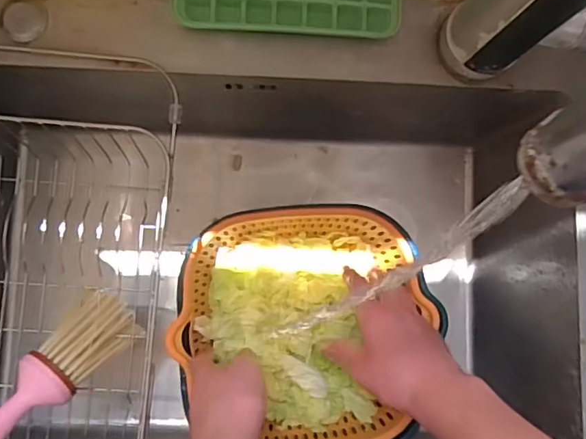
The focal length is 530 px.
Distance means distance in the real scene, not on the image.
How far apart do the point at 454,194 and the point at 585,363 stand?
0.795 ft

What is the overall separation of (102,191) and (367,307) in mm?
389

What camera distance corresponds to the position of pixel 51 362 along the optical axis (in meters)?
0.44

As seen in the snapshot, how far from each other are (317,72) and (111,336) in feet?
0.97

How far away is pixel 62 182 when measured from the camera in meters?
0.66

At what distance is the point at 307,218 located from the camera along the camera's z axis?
54.5cm

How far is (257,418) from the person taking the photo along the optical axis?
0.39m

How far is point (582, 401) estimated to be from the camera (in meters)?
0.43

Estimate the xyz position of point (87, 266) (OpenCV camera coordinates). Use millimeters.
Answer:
(-261, 59, 677)

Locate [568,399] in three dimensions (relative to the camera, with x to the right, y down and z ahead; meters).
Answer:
(0.228, 0.149, 0.445)

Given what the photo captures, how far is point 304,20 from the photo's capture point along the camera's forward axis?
0.42 metres

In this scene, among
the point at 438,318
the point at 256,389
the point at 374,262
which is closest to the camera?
the point at 256,389

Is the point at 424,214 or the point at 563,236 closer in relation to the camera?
the point at 563,236

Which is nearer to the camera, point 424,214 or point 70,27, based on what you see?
point 70,27

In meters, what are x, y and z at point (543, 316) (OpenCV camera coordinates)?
(0.229, 0.089, 0.486)

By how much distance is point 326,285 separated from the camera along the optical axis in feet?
1.84

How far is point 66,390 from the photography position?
446mm

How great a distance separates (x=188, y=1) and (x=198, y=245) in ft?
0.73

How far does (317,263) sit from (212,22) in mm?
283

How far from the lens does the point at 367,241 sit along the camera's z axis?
57.6cm

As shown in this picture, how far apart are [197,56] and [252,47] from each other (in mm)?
47

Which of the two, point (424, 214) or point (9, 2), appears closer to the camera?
point (9, 2)

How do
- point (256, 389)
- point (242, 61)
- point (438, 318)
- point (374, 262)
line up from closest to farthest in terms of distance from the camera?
1. point (256, 389)
2. point (242, 61)
3. point (438, 318)
4. point (374, 262)
